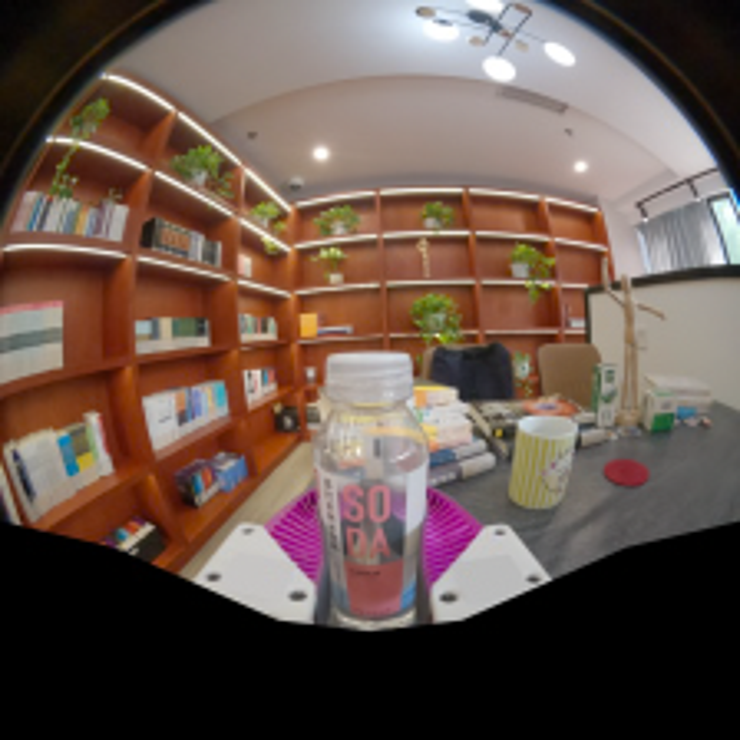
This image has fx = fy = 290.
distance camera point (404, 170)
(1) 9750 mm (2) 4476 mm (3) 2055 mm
3
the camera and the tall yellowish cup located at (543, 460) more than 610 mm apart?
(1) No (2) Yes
1
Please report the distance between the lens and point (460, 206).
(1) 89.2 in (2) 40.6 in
1
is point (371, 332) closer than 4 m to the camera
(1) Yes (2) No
1
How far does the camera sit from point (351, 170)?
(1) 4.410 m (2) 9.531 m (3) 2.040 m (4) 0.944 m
3
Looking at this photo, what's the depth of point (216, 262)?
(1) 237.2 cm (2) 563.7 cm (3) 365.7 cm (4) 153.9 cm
4
